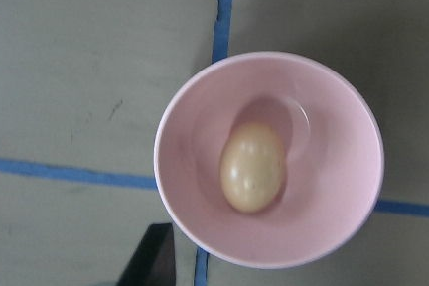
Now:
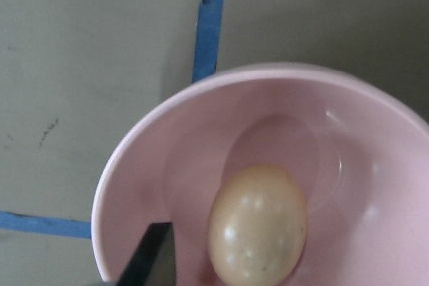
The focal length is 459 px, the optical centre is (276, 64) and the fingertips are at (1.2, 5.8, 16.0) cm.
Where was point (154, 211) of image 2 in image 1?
[186, 158]
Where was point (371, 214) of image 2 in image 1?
[329, 160]
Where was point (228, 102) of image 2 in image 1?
[234, 81]
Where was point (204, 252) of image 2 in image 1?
[217, 190]
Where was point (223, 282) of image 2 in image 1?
[231, 206]
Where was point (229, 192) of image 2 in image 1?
[233, 143]
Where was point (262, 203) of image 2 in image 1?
[254, 148]
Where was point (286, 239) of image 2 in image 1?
[270, 174]
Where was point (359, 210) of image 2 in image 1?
[322, 158]
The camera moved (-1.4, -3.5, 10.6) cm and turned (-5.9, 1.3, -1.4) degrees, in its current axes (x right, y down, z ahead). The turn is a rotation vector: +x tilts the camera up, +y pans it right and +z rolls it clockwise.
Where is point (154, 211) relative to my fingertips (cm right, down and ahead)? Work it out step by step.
In image 1: (186, 158)
Lens distortion: small
Corrected for the turn = (186, 158) rotated by (5.9, -1.3, 1.4) degrees = (175, 108)
Disparity in y = 108 - 211 = -103 px
Pixels from centre = 108 - 64 = 44 px
Depth = (focal length * move down - pixels from centre * move ahead) / disparity = (459 * (-3.5) - 44 * 10.6) / (-103) = (-1606.5 - 466.4) / (-103) = -2072.9 / (-103) = 20.1 cm
Right of the camera = (x - centre x) * depth / focal length = (154 - 276) * 20.1 / 459 = -5.3 cm
Down from the camera = (y - centre y) * depth / focal length = (211 - 64) * 20.1 / 459 = 6.4 cm
From the fingertips = (right, down, depth) - fingertips = (-5.3, 6.4, 20.1) - (1.2, 5.8, 16.0) = (-6.5, 0.6, 4.1) cm
Would closing now pinch that exact spot? no
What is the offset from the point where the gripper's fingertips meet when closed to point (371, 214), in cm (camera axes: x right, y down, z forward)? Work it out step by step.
In image 1: (329, 160)
Lens distortion: small
Corrected for the turn = (329, 160) rotated by (5.9, -1.3, 1.4) degrees = (316, 112)
Disparity in y = 112 - 214 = -102 px
Pixels from centre = 112 - 64 = 48 px
Depth = (focal length * move down - pixels from centre * move ahead) / disparity = (459 * (-3.5) - 48 * 10.6) / (-102) = (-1606.5 - 508.8) / (-102) = -2115.3 / (-102) = 20.7 cm
Right of the camera = (x - centre x) * depth / focal length = (371 - 276) * 20.7 / 459 = 4.3 cm
Down from the camera = (y - centre y) * depth / focal length = (214 - 64) * 20.7 / 459 = 6.8 cm
From the fingertips = (right, down, depth) - fingertips = (4.3, 6.8, 20.7) - (1.2, 5.8, 16.0) = (3.1, 1.0, 4.7) cm
Would closing now pinch that exact spot? no
